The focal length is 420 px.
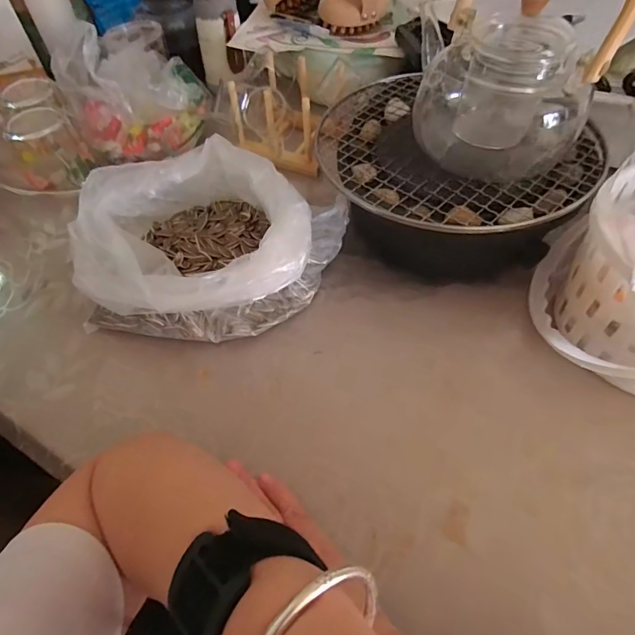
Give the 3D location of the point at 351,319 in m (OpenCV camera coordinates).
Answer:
(0.032, 0.001, 0.417)

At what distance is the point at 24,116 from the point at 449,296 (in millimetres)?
604

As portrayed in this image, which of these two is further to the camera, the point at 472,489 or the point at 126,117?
the point at 126,117

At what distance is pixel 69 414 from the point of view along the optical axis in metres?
0.363

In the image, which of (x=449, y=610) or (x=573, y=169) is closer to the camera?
(x=449, y=610)

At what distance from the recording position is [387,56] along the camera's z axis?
0.586m

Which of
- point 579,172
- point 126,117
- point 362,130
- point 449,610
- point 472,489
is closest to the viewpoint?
point 449,610

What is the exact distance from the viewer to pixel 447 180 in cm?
38.7

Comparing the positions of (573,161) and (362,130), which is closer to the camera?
(573,161)

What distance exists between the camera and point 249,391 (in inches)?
14.54

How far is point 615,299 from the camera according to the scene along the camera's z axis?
0.324 metres

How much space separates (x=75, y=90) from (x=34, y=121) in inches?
4.13

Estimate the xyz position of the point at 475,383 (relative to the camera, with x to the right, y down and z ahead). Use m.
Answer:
(0.133, 0.055, 0.371)

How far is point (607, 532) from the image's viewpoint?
31.4 centimetres

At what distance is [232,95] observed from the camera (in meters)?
0.526

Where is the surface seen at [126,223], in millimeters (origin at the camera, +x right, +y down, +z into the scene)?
(-197, -97, 411)

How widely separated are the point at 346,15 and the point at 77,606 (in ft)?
2.306

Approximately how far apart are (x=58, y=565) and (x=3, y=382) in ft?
0.885

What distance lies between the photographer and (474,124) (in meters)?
0.420

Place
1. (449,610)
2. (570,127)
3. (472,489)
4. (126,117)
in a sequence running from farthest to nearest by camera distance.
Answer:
(126,117) → (570,127) → (472,489) → (449,610)

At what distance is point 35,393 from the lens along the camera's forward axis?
378 millimetres

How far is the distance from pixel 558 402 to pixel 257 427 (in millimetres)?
248

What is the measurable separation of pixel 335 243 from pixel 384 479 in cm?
23.1
